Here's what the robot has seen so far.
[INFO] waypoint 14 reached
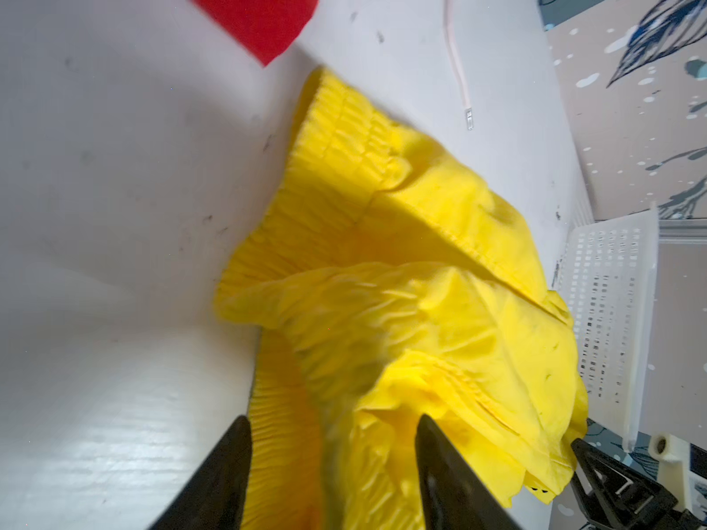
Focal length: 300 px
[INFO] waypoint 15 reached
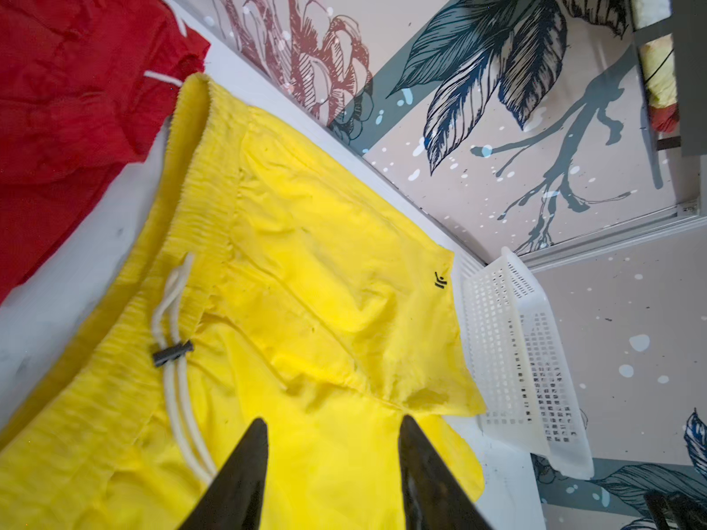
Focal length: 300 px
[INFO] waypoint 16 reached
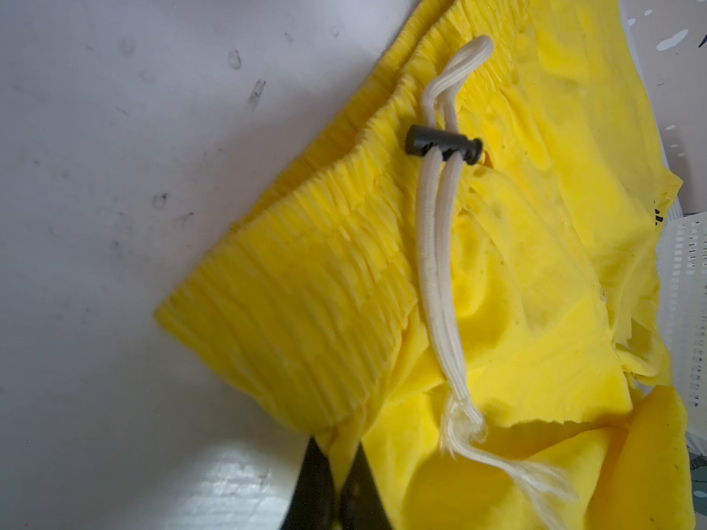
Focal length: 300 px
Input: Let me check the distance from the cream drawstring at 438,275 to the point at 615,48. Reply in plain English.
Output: Straight-line distance, the cream drawstring at 438,275 to the point at 615,48: 36.1 cm.
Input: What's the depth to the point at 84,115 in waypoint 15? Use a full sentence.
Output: The depth of the point at 84,115 in waypoint 15 is 16.8 cm.
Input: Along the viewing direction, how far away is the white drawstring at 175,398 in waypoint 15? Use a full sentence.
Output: The distance between the lens and the white drawstring at 175,398 in waypoint 15 is 17.7 cm.
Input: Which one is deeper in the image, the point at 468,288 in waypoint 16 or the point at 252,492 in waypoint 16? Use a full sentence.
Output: Of the point at 252,492 in waypoint 16 and the point at 468,288 in waypoint 16, the camera is farther from the point at 468,288 in waypoint 16.
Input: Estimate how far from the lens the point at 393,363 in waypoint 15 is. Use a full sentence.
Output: Measured from the camera, the point at 393,363 in waypoint 15 is 36.4 cm away.
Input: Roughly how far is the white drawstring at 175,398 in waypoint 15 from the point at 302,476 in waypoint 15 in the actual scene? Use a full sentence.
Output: The point at 302,476 in waypoint 15 lies at a distance from the white drawstring at 175,398 in waypoint 15 of about 12.2 cm.
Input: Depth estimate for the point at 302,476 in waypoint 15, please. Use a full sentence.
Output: In camera coordinates, the point at 302,476 in waypoint 15 has a depth of 23.9 cm.
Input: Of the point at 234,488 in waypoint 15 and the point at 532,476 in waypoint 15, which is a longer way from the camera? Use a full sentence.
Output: Ranking the point at 234,488 in waypoint 15 and the point at 532,476 in waypoint 15 by depth, the farther comes out as the point at 532,476 in waypoint 15.
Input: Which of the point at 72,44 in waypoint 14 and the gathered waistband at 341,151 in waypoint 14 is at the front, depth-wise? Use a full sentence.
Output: Of the point at 72,44 in waypoint 14 and the gathered waistband at 341,151 in waypoint 14, nearest the camera position is the point at 72,44 in waypoint 14.
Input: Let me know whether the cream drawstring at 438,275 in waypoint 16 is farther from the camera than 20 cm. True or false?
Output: False.
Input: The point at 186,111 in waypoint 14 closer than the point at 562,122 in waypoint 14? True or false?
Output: True.
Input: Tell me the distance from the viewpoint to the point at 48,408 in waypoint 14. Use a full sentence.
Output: In camera coordinates, the point at 48,408 in waypoint 14 has a depth of 9.0 cm.
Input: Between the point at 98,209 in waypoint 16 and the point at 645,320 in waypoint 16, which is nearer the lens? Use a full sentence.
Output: Depth-wise, of the point at 645,320 in waypoint 16 and the point at 98,209 in waypoint 16, the nearer is the point at 98,209 in waypoint 16.
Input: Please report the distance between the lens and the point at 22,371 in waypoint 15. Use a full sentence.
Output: Along the camera's viewing axis, the point at 22,371 in waypoint 15 is 15.6 cm out.
